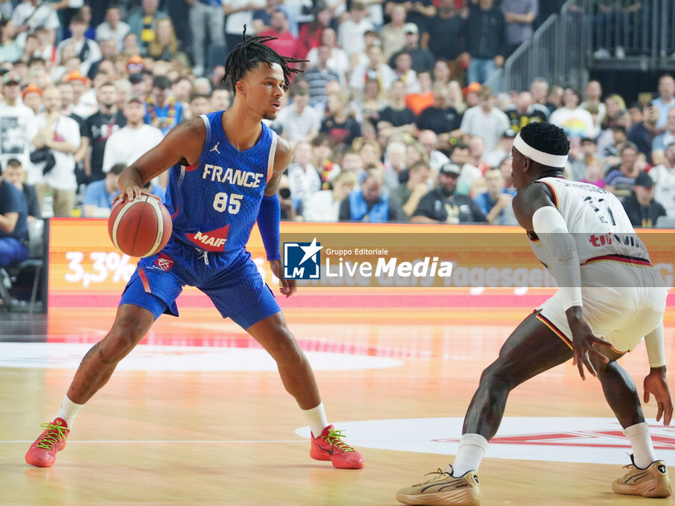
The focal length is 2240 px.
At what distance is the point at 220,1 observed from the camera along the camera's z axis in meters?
35.9

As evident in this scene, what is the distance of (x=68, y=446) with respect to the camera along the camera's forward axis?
11.8 metres

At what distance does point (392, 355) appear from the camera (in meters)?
20.9

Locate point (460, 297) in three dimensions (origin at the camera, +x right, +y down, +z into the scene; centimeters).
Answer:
(162, 58, 2943)

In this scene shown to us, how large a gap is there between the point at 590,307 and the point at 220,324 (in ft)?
55.5

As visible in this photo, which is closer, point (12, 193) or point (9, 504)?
point (9, 504)

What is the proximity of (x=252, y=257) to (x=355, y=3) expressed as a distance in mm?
9143

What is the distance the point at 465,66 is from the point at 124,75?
7.31m

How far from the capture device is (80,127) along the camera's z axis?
30.1 meters

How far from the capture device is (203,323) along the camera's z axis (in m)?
26.3

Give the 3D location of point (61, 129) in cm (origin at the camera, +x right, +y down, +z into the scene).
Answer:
(-366, -164, 2966)

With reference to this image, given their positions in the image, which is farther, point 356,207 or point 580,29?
point 580,29

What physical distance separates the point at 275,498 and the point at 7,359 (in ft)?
33.1

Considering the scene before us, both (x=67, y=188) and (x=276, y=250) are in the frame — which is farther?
(x=67, y=188)

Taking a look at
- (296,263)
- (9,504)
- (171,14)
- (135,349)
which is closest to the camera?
(9,504)

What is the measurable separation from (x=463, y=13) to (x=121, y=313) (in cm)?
2739

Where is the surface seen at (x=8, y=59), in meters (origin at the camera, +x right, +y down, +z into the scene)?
(-4.81, -2.83, 32.75)

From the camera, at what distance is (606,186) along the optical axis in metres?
32.3

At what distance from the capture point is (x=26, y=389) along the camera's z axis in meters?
15.9

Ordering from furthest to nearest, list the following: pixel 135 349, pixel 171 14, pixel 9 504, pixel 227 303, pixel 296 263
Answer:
pixel 171 14 → pixel 296 263 → pixel 135 349 → pixel 227 303 → pixel 9 504

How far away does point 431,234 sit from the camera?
2860 centimetres

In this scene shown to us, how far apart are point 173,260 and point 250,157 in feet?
2.10

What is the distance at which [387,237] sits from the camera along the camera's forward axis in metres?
28.3
